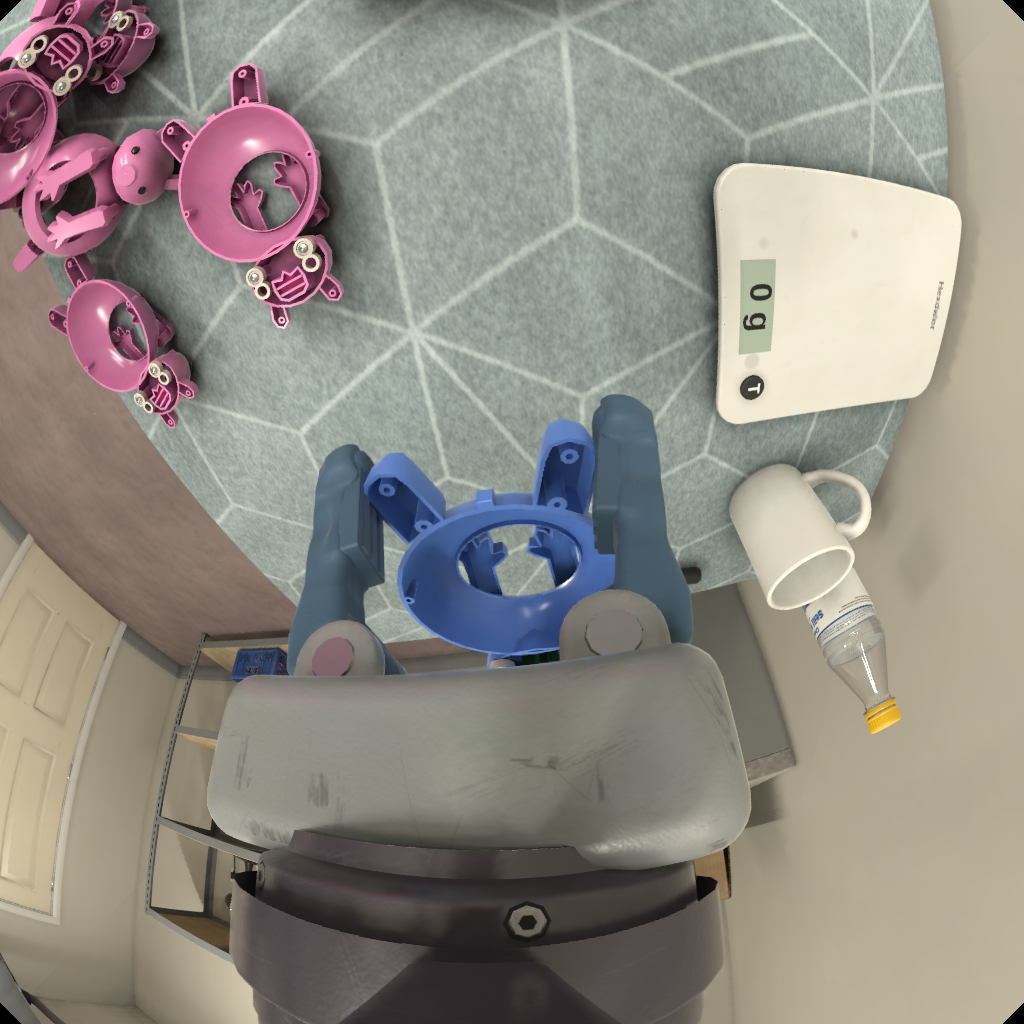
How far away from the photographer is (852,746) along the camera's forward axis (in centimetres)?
40.2

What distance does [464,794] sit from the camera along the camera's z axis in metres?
0.039

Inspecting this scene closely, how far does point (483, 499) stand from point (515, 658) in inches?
4.29

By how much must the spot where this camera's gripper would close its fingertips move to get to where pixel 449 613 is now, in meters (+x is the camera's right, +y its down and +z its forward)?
(-0.016, 0.058, 0.044)

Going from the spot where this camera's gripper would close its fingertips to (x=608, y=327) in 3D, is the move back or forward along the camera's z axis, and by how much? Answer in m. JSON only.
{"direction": "forward", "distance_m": 0.108}

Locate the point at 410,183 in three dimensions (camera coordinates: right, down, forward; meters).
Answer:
(-0.051, -0.164, 0.166)

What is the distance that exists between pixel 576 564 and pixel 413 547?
7.2 centimetres

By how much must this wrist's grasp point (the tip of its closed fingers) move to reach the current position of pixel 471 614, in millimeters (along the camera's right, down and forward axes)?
(-8, 60, 51)

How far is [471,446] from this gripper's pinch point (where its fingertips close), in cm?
17.0

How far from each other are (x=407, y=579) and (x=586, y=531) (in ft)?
0.209

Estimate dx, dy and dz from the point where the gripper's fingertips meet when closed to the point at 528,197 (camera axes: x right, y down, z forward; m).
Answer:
(0.017, -0.141, 0.054)

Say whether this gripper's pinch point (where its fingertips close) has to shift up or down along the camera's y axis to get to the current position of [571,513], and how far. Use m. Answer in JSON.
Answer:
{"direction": "down", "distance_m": 0.018}

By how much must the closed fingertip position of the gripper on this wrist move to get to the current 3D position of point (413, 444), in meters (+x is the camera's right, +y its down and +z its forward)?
(-0.059, -0.028, 0.163)

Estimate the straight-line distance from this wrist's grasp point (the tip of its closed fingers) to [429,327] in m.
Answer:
0.141

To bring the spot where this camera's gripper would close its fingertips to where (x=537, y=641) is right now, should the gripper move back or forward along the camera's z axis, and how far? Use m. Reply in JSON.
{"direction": "forward", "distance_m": 0.048}

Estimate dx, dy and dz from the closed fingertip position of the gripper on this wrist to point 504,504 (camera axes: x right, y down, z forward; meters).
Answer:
(0.007, 0.016, -0.009)

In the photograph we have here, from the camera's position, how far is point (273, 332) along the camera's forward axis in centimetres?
21.6

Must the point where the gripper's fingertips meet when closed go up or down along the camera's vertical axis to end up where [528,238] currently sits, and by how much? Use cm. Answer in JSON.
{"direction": "up", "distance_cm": 12.5}

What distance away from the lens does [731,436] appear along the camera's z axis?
288 millimetres

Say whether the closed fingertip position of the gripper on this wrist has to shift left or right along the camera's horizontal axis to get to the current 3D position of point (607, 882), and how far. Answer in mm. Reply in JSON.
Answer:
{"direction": "right", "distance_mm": 18}
